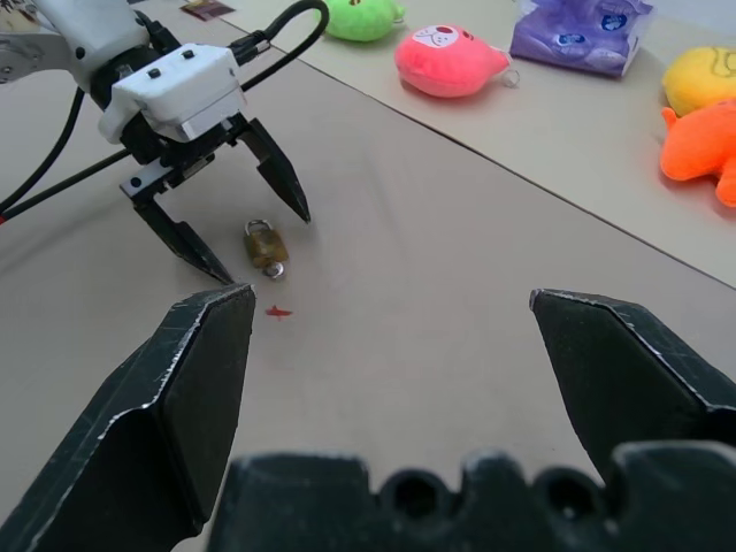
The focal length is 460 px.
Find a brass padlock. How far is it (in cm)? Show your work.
Location: (265, 244)
Opposite edges: (249, 257), (282, 240)
Size in the image = sqrt((282 - 249)**2 + (257 - 240)**2) = 37 px
Physical size ~ 2.5 cm
Distance = focal length * physical size / size in the image = 460 * 2.5 / 37 = 31.1 cm
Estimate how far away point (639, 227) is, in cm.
32.2
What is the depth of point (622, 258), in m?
0.30
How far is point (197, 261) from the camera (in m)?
0.28
